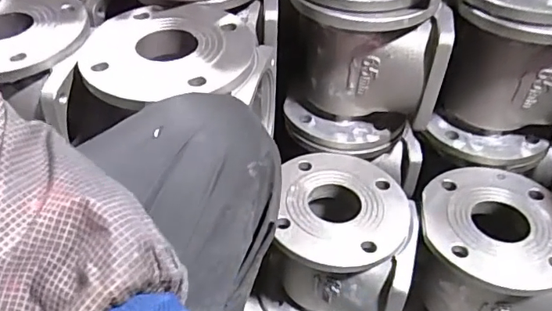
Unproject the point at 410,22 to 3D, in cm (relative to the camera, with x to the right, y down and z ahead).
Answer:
(14.6, -14.5, 57.0)

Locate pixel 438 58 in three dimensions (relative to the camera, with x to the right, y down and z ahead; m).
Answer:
(0.180, -0.108, 0.586)

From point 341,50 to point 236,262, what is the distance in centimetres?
35.6

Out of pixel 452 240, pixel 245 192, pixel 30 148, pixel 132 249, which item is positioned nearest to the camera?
pixel 132 249

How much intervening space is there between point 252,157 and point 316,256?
263 mm

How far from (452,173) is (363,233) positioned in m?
0.159

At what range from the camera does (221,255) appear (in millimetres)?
351

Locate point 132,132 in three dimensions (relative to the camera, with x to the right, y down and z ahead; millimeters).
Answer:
(-100, -16, 345)

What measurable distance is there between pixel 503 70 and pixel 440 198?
0.165 meters

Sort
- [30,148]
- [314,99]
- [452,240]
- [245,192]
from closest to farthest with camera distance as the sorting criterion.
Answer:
[30,148]
[245,192]
[452,240]
[314,99]

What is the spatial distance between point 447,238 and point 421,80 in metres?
0.188

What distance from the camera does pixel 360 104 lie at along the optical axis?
2.209ft

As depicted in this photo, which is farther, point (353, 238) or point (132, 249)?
point (353, 238)

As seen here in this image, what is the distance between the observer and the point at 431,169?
0.688 m

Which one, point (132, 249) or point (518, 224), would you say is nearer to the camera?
point (132, 249)

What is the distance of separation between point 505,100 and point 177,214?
47.4cm

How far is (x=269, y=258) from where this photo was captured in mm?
798

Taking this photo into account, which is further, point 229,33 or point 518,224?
point 518,224

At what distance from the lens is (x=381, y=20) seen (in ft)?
1.813

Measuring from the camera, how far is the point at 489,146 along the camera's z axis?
2.241ft

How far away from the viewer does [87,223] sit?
237 mm

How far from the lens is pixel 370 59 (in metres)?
0.613

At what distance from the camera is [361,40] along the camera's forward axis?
0.604 meters
